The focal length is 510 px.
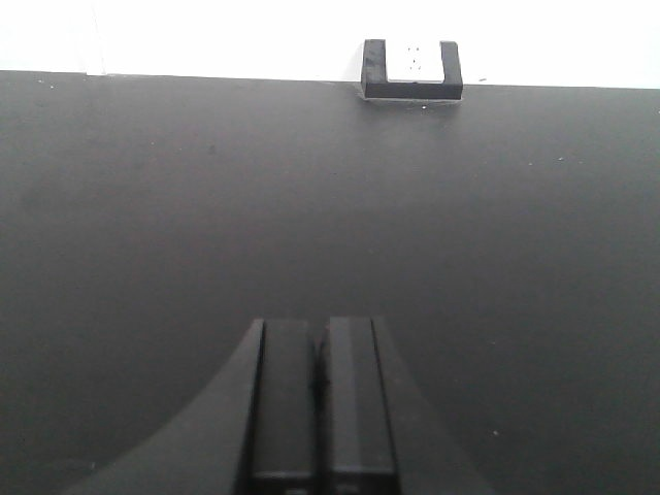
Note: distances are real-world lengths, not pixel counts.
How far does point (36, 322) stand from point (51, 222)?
13.3cm

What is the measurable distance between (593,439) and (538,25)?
70.4cm

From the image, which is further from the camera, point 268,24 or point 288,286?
point 268,24

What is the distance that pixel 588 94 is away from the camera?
0.805 m

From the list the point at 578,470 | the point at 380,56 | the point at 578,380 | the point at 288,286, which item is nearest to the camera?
the point at 578,470

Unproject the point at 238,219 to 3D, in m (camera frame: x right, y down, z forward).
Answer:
(-0.069, -0.005, 0.457)

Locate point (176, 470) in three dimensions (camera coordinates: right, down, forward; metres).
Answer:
(-0.018, 0.033, 0.068)

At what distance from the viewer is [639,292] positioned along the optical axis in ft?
1.250

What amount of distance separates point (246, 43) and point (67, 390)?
2.123ft

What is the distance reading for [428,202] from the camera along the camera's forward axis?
0.492 meters

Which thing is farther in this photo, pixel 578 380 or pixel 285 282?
pixel 285 282

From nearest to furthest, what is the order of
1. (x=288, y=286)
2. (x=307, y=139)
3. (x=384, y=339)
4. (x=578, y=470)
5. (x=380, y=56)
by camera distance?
(x=384, y=339) < (x=578, y=470) < (x=288, y=286) < (x=307, y=139) < (x=380, y=56)

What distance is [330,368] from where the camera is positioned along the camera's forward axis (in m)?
0.096

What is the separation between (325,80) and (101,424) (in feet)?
2.224

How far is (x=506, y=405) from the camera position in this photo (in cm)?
28.8

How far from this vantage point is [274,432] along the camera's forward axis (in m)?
0.084

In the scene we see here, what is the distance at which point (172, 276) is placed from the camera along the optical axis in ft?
1.251

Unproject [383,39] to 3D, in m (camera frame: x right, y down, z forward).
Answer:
(0.105, -0.289, 0.796)

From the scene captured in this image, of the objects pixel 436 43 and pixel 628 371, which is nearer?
pixel 628 371

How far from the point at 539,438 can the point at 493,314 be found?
0.325 feet

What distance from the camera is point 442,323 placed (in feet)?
1.135

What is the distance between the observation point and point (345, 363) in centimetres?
9.7

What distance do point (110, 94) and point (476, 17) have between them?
56.1 cm
